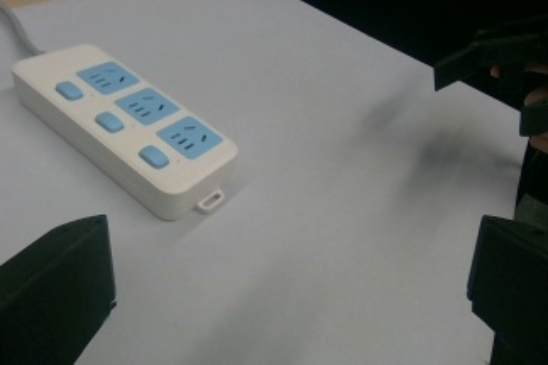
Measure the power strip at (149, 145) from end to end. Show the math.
True size ≈ 17.4 cm
Opposite edges: (33, 58), (222, 200)
Apparent size = sqrt((222 - 33)^2 + (200 - 58)^2) = 236 px
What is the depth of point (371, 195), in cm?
30.8
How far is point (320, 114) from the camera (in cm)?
36.9
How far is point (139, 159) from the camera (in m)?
0.230
